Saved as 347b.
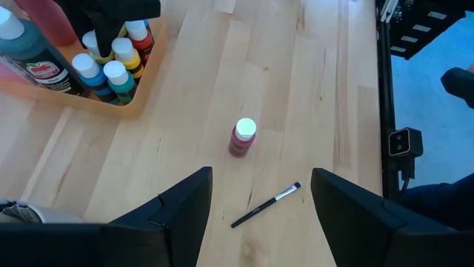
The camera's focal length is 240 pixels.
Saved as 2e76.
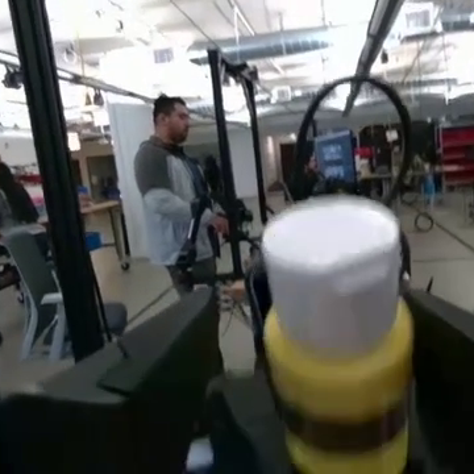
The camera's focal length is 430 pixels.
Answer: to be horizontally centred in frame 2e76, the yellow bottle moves left.
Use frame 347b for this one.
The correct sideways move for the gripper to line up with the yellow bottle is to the left.
